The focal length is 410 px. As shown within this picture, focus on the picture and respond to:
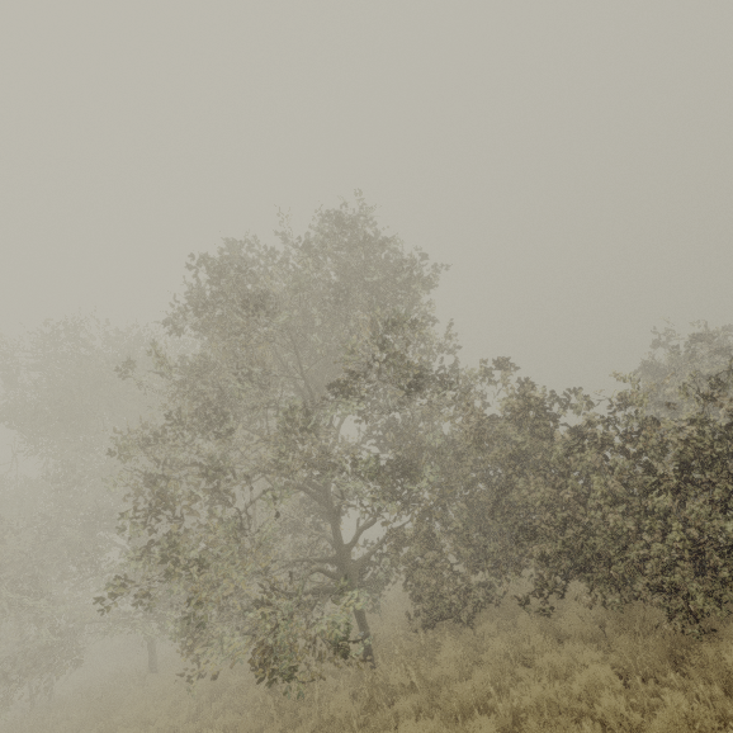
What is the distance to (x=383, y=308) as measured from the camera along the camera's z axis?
428 inches

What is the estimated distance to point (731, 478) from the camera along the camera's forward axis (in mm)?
5868

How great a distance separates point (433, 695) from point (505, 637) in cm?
191

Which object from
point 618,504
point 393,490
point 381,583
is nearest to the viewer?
point 618,504

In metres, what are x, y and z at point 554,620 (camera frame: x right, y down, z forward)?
(4.56, 6.13, 9.73)

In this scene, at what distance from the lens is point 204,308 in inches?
363

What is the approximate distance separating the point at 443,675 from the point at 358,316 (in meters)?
8.27

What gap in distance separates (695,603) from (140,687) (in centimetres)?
1766

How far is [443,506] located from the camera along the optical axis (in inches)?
474

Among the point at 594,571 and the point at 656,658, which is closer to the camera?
the point at 656,658

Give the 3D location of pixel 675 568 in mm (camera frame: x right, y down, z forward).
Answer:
(5488, 3578, 7083)

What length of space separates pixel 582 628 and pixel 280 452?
274 inches

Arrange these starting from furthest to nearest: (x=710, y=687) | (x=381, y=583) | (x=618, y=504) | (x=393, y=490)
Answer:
1. (x=381, y=583)
2. (x=393, y=490)
3. (x=618, y=504)
4. (x=710, y=687)

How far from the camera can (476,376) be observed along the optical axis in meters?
10.5

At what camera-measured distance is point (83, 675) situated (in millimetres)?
22097

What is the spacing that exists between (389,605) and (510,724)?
1125 cm

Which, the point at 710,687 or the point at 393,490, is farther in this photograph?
the point at 393,490

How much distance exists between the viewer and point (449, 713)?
21.8 feet

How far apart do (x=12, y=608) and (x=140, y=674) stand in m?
6.09

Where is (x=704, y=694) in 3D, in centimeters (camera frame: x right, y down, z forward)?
(439, 425, 518)

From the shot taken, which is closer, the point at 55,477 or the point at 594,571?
the point at 594,571

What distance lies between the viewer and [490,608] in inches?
454

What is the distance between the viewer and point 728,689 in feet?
17.3
